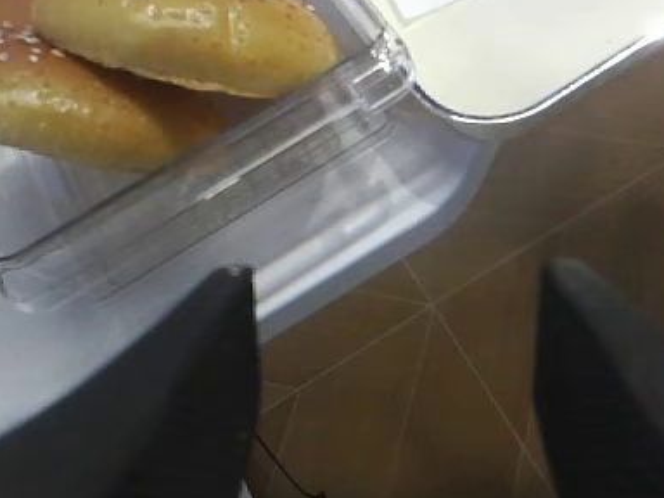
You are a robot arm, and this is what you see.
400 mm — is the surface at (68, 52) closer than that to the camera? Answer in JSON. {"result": true}
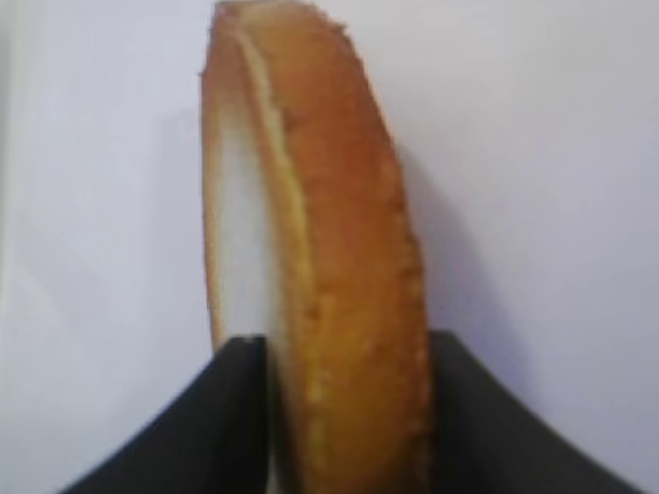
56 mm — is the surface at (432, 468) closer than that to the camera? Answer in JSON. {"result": false}
